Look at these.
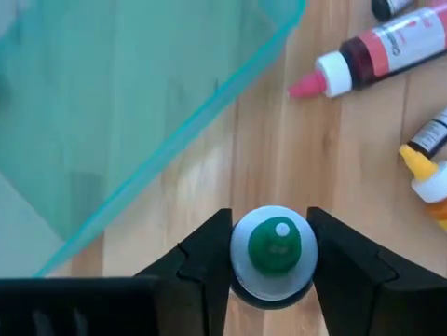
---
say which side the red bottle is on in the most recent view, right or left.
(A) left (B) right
B
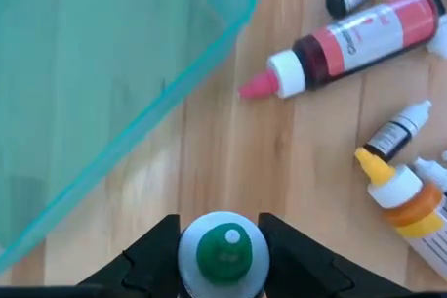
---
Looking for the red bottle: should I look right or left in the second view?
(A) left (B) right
B
